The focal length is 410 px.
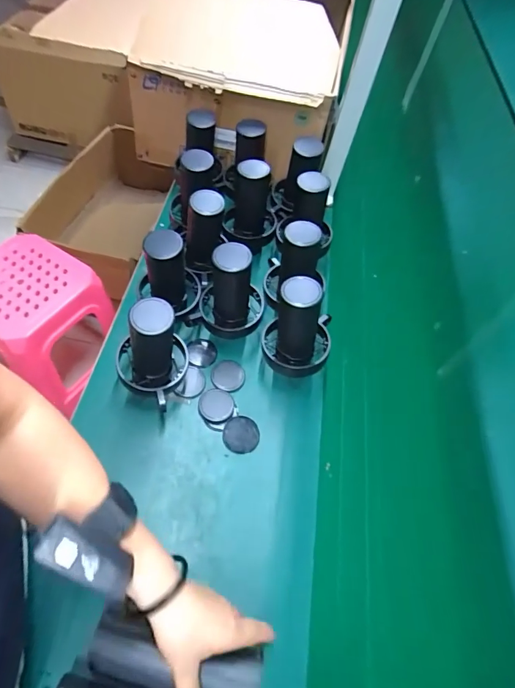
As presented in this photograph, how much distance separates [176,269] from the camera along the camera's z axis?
1.781ft

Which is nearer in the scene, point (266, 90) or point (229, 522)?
point (229, 522)

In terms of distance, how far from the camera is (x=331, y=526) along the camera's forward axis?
1.050 meters

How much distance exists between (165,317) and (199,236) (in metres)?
0.220

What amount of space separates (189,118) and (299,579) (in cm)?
72.9

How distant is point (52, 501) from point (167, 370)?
0.272 metres

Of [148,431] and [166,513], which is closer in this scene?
[166,513]

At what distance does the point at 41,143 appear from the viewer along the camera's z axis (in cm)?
189.7

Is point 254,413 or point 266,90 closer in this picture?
point 254,413

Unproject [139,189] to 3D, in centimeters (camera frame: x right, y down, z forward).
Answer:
(-50.2, -65.3, 166.1)

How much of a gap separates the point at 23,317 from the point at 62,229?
968mm

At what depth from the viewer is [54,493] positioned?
31.6 centimetres

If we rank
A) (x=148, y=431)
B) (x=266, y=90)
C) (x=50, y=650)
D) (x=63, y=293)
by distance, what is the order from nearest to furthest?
(x=50, y=650) → (x=148, y=431) → (x=266, y=90) → (x=63, y=293)

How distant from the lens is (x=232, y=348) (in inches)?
26.00

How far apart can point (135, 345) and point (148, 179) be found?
127.6 centimetres

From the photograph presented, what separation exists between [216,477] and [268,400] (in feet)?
0.467

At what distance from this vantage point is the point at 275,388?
0.645 metres

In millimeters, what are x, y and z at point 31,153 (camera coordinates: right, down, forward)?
(-1142, -960, 1924)

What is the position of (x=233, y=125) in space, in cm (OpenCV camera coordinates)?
(-5.0, -43.0, 78.4)

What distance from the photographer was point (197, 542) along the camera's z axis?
19.85 inches

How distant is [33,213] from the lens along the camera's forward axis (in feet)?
5.819

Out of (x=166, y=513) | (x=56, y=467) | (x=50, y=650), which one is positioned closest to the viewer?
(x=56, y=467)

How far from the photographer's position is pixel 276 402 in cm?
63.4
